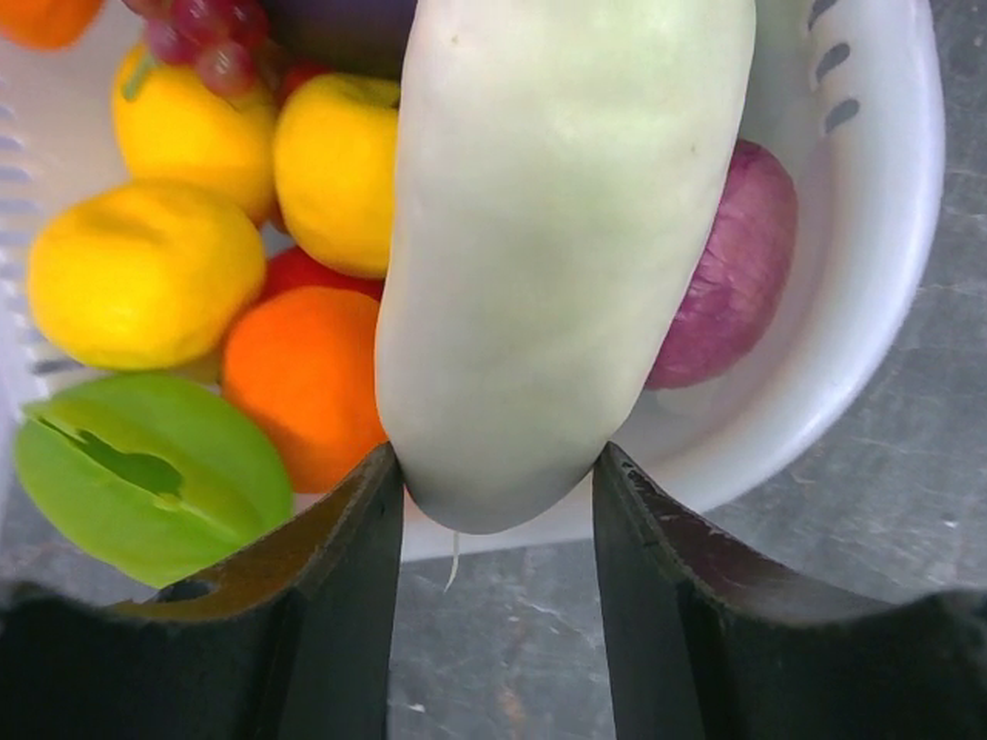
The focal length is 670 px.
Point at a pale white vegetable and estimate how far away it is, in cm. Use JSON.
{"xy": [571, 96], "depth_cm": 9.2}
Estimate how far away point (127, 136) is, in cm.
25.0
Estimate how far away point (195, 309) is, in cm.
21.5
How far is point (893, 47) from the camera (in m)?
0.134
